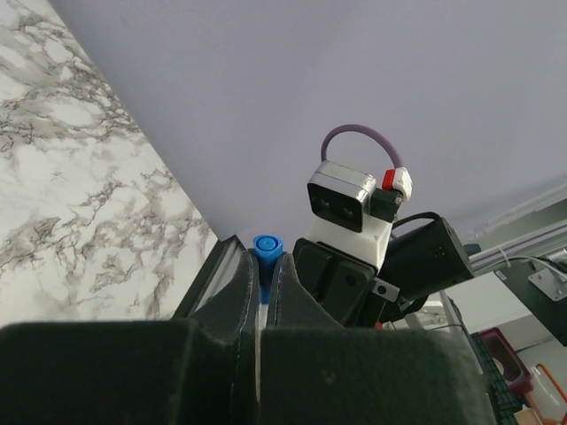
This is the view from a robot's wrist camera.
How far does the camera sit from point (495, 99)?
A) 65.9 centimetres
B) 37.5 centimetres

A) 65.9 centimetres

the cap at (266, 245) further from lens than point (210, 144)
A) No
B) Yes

A) No

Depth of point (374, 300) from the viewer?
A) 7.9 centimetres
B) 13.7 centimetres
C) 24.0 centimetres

C) 24.0 centimetres

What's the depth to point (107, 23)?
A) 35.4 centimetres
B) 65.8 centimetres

B) 65.8 centimetres

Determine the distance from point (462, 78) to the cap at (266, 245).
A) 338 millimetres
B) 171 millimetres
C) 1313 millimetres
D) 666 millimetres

D) 666 millimetres

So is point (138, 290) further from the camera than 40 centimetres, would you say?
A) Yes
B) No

A) Yes

